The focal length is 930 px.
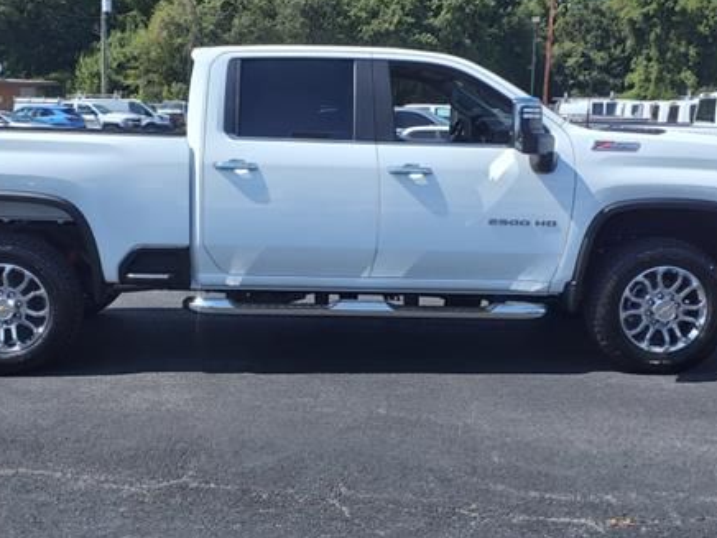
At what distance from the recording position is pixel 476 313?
605cm

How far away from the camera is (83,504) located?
4132 mm

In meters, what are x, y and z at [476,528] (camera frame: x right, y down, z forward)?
(0.50, 1.10, 3.96)

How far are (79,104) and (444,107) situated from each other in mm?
40214

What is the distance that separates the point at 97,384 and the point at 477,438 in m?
2.46

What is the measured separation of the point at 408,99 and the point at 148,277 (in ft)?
6.81

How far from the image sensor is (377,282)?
6094mm

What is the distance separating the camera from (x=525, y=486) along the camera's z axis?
14.5ft

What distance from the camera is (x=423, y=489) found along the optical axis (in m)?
4.34

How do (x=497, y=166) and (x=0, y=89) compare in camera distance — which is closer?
(x=497, y=166)

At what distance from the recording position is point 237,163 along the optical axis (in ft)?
19.2

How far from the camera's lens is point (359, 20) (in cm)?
6082

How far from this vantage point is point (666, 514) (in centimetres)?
415

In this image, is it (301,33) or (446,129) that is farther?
(301,33)

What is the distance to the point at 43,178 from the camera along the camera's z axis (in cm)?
576

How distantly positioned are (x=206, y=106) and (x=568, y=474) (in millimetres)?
3200

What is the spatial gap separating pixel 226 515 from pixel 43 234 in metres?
2.92

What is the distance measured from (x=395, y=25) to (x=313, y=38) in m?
6.63

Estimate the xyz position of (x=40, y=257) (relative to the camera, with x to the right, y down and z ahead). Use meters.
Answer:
(-2.06, -0.07, 5.91)

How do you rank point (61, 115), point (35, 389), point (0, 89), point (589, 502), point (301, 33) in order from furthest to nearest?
point (0, 89) → point (301, 33) → point (61, 115) → point (35, 389) → point (589, 502)

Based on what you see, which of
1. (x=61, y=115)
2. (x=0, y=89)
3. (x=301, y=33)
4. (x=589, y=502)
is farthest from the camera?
(x=0, y=89)

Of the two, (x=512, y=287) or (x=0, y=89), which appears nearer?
(x=512, y=287)

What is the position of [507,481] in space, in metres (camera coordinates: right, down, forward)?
(0.71, 1.01, 4.46)
